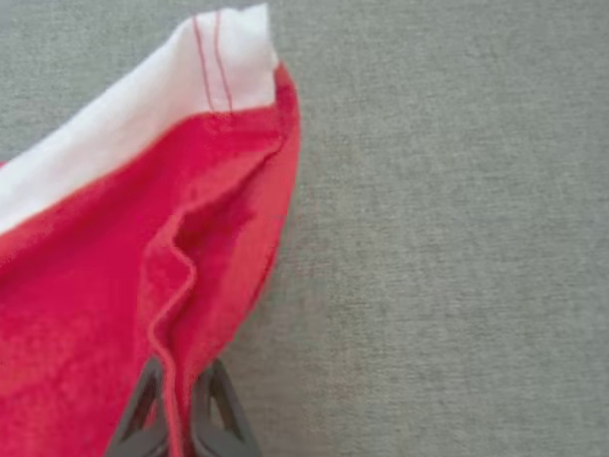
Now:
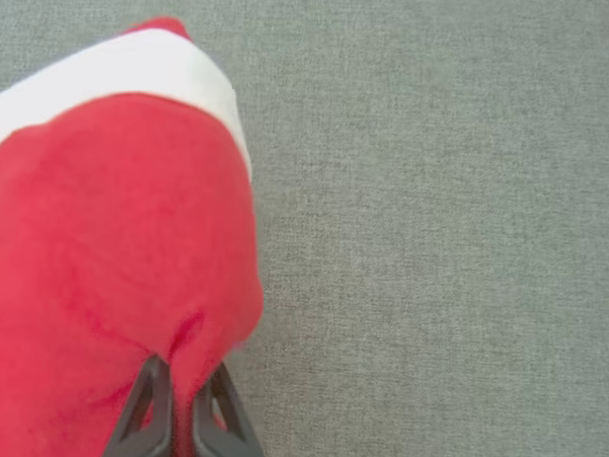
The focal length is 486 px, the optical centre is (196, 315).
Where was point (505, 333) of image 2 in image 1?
[496, 155]
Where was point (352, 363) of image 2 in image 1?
[310, 213]
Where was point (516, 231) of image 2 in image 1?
[482, 50]
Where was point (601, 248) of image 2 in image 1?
[586, 56]
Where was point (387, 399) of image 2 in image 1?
[362, 249]
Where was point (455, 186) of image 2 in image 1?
[400, 16]
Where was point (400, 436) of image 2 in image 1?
[387, 291]
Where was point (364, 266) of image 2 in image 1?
[307, 107]
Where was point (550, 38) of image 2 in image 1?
out of view
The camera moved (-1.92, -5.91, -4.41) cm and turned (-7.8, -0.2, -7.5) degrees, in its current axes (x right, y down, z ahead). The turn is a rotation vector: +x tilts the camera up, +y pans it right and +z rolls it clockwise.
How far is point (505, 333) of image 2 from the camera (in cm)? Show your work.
Match in image 1: (496, 155)
Lens distortion: small
Corrected for the turn = (496, 155) rotated by (7.8, 0.2, 7.5) degrees = (537, 122)
Disparity in y = 122 - 333 = -211 px
Pixels from centre = 122 - 315 = -193 px
Depth = (focal length · move down - pixels from centre · move ahead) / disparity = (486 · (-5.91) - (-193) · (-4.41)) / (-211) = (-2872.26 - 851.13) / (-211) = -3723.39 / (-211) = 17.6 cm
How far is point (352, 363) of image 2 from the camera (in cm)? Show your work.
Match in image 1: (310, 213)
Lens distortion: small
Corrected for the turn = (310, 213) rotated by (7.8, 0.2, 7.5) degrees = (333, 158)
Disparity in y = 158 - 363 = -205 px
Pixels from centre = 158 - 315 = -157 px
Depth = (focal length · move down - pixels from centre · move ahead) / disparity = (486 · (-5.91) - (-157) · (-4.41)) / (-205) = (-2872.26 - 692.37) / (-205) = -3564.63 / (-205) = 17.4 cm
